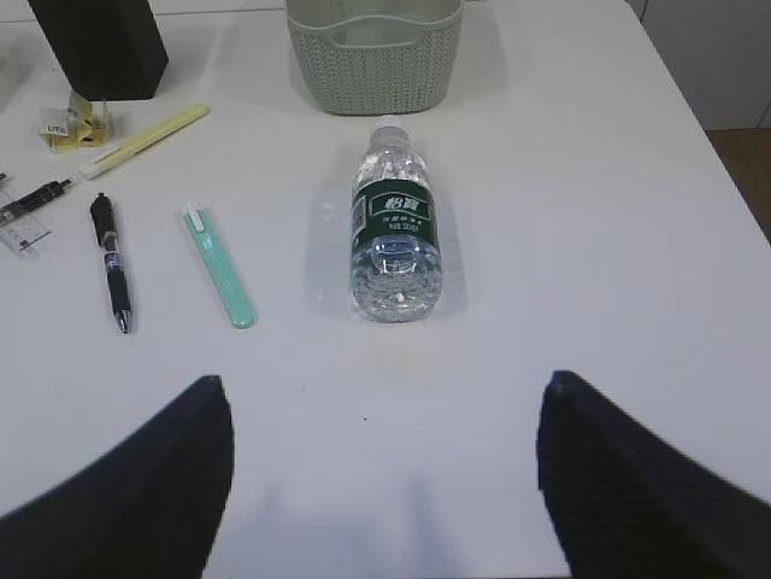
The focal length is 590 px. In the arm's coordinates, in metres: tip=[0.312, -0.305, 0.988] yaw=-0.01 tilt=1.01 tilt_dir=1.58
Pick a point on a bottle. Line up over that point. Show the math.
Bottle: at (394, 222)
Going straight down, the gripper lands at: (390, 554)
Error right in the picture ≈ 0.006 m
Error up in the picture ≈ 0.188 m
Picture right, in the arm's axes = (cos(yaw), sin(yaw)) = (cos(-0.01), sin(-0.01)) = (1.000, -0.010)
Picture up, in the arm's axes = (-sin(yaw), cos(yaw)) = (0.010, 1.000)
Move = error right × picture right + error up × picture up = 0.006 × (1.000, -0.010) + 0.188 × (0.010, 1.000) = (0.008, 0.188) m
New position = tip + move = (0.312, -0.305) + (0.008, 0.188) = (0.320, -0.117) m
Distance to move = √(0.008² + 0.188²) = 0.188 m
Lined up before moving (within 0.02 m)? 0.188 ≥ 0.02, so no
